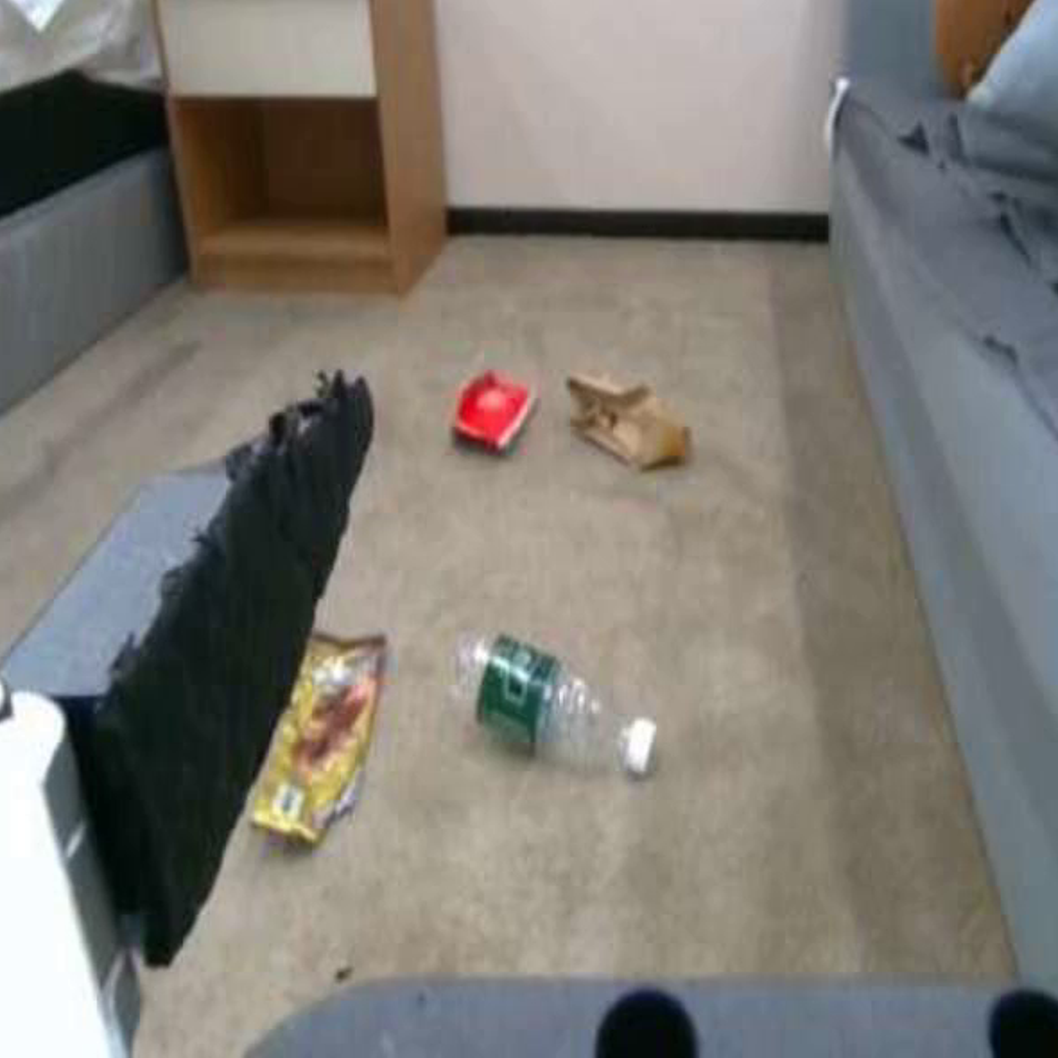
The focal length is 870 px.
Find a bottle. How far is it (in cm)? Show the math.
Position in the image: (522, 693)
Edges: (456, 661), (650, 758)
Size in pixels = √((650 - 456)² + (758 - 661)²) = 217 px
True size ≈ 17.4 cm
Distance = focal length × true size / size in pixels = 870 × 17.4 / 217 = 69.8 cm
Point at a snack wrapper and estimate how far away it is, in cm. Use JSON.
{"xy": [307, 791], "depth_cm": 70.8}
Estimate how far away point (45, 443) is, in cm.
116.8
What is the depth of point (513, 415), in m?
1.191
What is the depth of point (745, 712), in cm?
79.2
